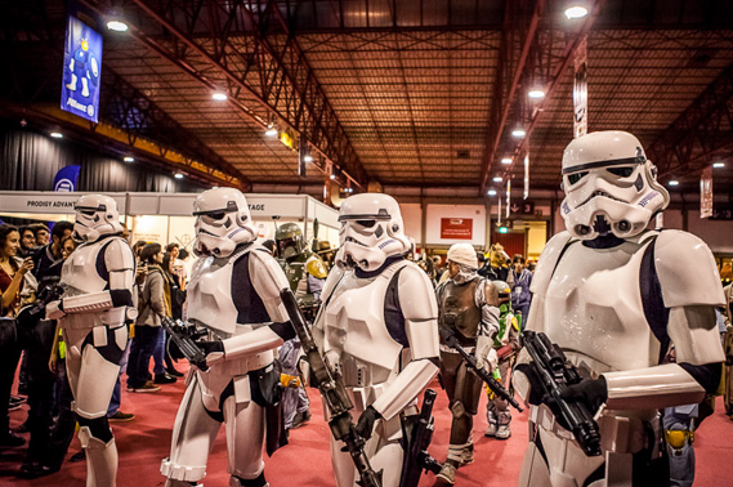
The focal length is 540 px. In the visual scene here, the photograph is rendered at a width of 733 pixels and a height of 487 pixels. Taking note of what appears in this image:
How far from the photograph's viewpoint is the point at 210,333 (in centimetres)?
286

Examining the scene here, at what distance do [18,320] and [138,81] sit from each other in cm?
1395

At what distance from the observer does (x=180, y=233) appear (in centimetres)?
1164

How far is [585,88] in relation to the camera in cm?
770

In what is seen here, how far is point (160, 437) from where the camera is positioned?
209 inches

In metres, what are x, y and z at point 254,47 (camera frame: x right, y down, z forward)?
(-2.53, -4.45, 12.17)

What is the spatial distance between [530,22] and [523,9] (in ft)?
0.81

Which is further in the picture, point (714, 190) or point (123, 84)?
point (714, 190)

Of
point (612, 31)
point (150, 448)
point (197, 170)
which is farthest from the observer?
point (197, 170)

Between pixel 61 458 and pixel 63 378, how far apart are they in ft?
1.99

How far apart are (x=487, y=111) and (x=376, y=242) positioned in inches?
590

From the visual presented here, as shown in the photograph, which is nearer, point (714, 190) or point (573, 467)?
point (573, 467)

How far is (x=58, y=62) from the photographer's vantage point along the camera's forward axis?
43.6 feet

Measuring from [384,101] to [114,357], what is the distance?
533 inches

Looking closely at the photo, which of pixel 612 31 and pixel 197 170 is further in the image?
pixel 197 170

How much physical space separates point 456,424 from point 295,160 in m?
19.8

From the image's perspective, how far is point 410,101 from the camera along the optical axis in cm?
1578

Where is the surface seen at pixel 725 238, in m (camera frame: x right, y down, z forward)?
(16.76, -0.21, 24.50)

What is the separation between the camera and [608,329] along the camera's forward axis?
1729 millimetres

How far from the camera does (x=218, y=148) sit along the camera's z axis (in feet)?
74.2

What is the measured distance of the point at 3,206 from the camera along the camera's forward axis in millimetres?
11860

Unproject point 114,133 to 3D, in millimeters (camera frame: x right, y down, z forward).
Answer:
(-8800, -3846, 18933)

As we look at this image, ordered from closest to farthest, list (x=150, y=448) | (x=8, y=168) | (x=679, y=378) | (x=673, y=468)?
(x=679, y=378)
(x=673, y=468)
(x=150, y=448)
(x=8, y=168)
